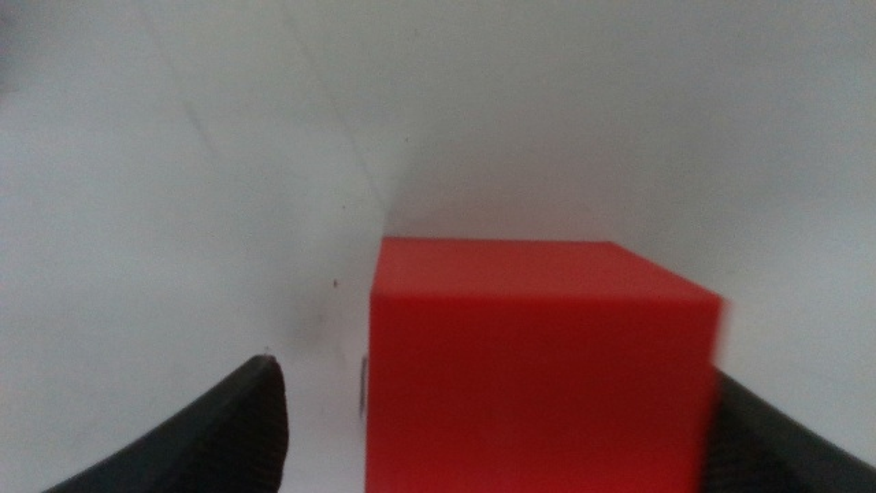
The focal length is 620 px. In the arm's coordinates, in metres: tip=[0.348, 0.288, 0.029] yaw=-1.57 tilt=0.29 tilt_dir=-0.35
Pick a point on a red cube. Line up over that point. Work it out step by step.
Red cube: at (542, 371)
Going straight down, the gripper lands at: (467, 416)
Gap right in the image ≈ 0.008 m
Gap up in the image ≈ 0.016 m
Image right, in the arm's axes = (cos(yaw), sin(yaw)) = (cos(-1.57), sin(-1.57)) = (0.001, -1.000)
Image up, in the arm's axes = (-sin(yaw), cos(yaw)) = (1.000, 0.001)
Move = gap right × image right + gap up × image up = 0.008 × (0.001, -1.000) + 0.016 × (1.000, 0.001) = (0.016, -0.008) m
New position = tip + move = (0.348, 0.288) + (0.016, -0.008) = (0.364, 0.280) m
Distance to move = √(0.016² + (-0.008)²) = 0.018 m
Lined up already (within 0.02 m)? 0.018 < 0.02, so yes
